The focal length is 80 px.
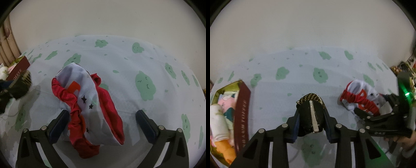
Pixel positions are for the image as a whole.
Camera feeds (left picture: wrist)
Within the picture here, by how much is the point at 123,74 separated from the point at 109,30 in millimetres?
229

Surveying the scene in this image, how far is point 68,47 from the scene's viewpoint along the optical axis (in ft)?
0.808

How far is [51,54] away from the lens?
227 mm

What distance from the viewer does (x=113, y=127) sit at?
0.253 feet

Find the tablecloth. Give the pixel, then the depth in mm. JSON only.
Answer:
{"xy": [129, 62], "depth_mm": 180}

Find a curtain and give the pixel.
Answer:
[6, 42]

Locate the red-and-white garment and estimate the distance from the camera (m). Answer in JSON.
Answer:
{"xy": [87, 107], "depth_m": 0.081}

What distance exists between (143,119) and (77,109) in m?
0.081

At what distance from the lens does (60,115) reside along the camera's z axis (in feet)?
0.284

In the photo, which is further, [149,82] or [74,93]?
[149,82]

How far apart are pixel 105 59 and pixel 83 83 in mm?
119

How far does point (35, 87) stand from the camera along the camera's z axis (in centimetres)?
14.2

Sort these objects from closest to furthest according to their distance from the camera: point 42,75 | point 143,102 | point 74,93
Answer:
point 74,93, point 143,102, point 42,75

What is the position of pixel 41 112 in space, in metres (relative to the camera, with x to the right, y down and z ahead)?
(-0.113, 0.044, 0.109)

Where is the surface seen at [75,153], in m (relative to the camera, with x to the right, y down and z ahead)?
(-0.038, 0.090, 0.076)

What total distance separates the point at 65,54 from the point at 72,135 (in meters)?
0.223

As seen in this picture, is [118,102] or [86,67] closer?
[118,102]

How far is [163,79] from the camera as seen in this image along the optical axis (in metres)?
0.149

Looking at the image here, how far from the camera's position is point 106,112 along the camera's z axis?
8.2cm

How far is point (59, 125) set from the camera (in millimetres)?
76
